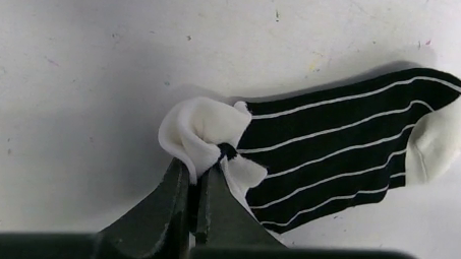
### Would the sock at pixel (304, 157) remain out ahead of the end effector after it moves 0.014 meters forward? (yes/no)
Yes.

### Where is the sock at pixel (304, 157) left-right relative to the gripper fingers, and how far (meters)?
0.047 meters to the right.

